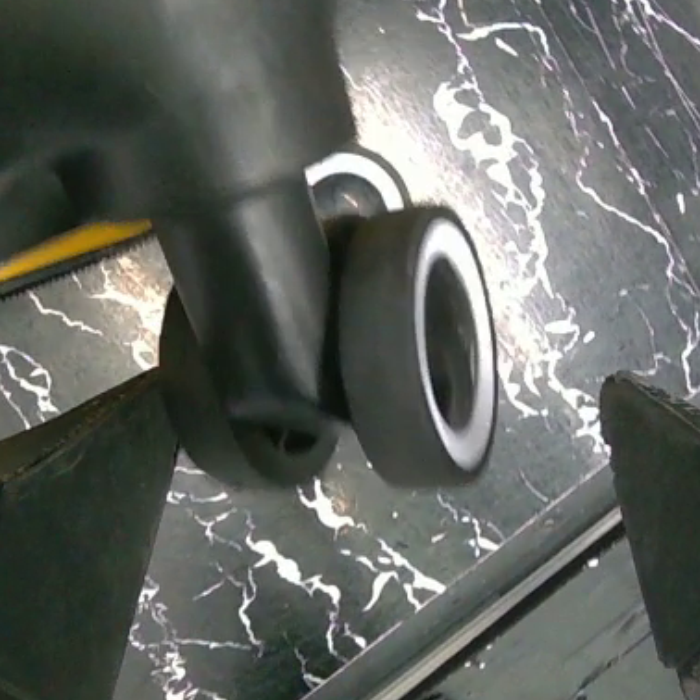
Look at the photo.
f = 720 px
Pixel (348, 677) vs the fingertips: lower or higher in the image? Pixel (348, 677) is lower in the image.
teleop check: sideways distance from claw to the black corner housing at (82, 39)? It's 34 mm to the left.
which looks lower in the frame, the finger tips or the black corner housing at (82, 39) The finger tips are lower in the frame.
